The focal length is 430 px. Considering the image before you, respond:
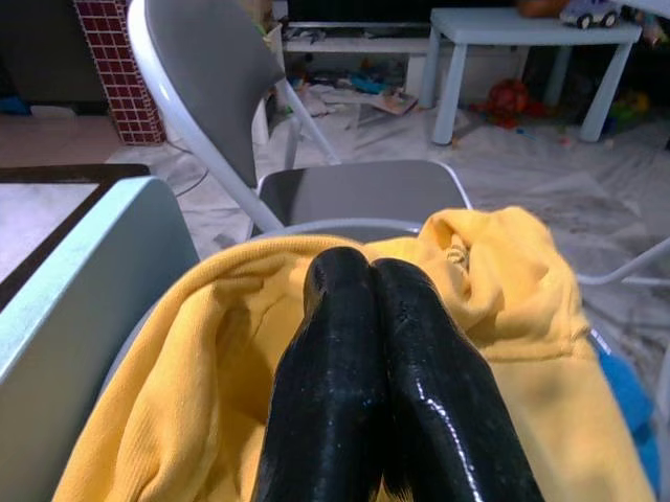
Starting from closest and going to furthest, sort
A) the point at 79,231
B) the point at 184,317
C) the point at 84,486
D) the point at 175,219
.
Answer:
the point at 84,486
the point at 184,317
the point at 79,231
the point at 175,219

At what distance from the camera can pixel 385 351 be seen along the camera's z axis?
0.218 ft

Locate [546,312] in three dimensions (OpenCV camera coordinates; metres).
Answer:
(0.105, 0.031, 0.208)

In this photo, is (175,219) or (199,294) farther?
(175,219)

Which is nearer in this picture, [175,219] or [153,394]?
[153,394]

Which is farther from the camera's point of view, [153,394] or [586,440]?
[586,440]

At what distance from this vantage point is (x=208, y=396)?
13.5 cm

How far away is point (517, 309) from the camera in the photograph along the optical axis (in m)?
0.21

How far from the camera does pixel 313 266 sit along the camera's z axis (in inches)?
3.89

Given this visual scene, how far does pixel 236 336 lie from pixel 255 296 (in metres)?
0.02

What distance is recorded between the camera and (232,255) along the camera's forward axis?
16.7cm

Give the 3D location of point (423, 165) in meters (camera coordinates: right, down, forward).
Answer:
(0.184, -0.179, 0.887)

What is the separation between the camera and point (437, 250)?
263 millimetres

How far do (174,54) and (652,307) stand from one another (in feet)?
4.28

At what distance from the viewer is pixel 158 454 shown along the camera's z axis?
0.405 feet

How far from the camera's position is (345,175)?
870 mm

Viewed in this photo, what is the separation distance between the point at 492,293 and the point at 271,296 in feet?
0.36

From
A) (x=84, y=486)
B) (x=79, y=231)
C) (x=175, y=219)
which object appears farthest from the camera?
(x=175, y=219)

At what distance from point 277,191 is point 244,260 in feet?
2.24

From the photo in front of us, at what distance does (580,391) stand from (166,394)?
6.85 inches

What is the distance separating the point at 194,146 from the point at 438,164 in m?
0.60

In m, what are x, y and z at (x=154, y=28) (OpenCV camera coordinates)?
(-0.179, -0.220, 0.414)

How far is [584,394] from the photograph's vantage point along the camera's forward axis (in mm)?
188
